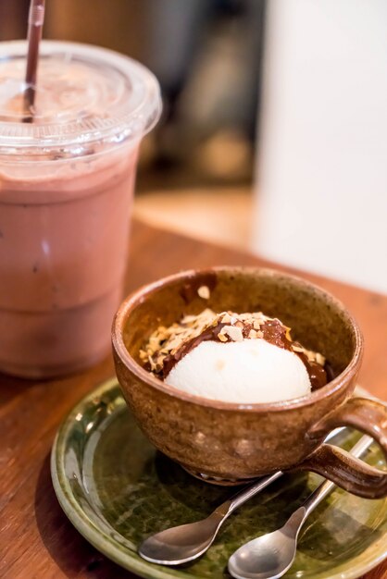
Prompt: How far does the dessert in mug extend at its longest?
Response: It comes to about 82mm.

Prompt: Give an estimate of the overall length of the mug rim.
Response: 104mm, roughly.

